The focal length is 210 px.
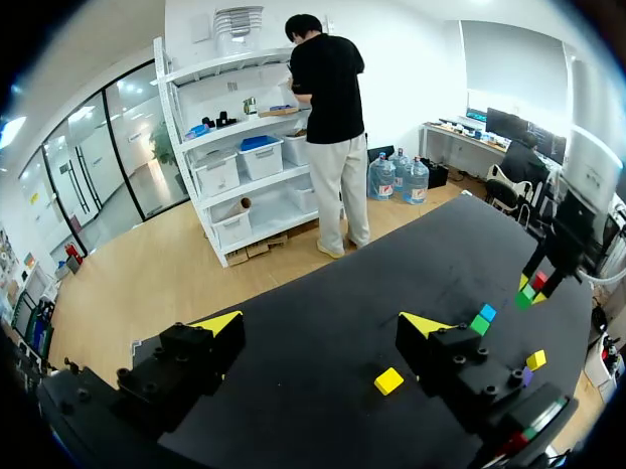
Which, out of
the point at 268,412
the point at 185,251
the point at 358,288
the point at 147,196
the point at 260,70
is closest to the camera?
the point at 268,412

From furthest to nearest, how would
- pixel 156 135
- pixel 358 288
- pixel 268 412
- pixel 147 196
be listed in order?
1. pixel 147 196
2. pixel 156 135
3. pixel 358 288
4. pixel 268 412

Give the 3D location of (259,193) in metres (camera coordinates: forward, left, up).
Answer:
(1.814, 0.477, 0.361)

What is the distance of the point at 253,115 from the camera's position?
3.888 ft

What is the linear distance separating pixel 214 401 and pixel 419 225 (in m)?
0.626

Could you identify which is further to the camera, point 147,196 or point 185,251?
point 147,196

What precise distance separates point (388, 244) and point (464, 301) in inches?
9.16

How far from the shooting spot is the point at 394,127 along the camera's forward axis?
205.5cm

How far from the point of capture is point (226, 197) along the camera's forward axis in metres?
1.287

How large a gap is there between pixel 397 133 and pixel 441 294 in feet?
7.527

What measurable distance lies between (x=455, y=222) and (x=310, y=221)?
1412 millimetres

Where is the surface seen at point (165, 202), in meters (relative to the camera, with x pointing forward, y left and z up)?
(2.530, 2.156, 0.470)

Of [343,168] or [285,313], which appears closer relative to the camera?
[285,313]

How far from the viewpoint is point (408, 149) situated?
2.286 meters

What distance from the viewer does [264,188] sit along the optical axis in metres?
1.816

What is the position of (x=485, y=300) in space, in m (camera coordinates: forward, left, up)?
(0.318, -0.360, -0.137)

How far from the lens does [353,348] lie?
1.005ft

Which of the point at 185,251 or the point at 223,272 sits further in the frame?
the point at 185,251

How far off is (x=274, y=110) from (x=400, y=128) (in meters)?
1.568

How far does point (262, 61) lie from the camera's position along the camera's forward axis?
1152mm

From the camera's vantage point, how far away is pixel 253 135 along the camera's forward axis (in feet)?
4.990

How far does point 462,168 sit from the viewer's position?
2483mm

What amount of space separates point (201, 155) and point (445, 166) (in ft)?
10.225
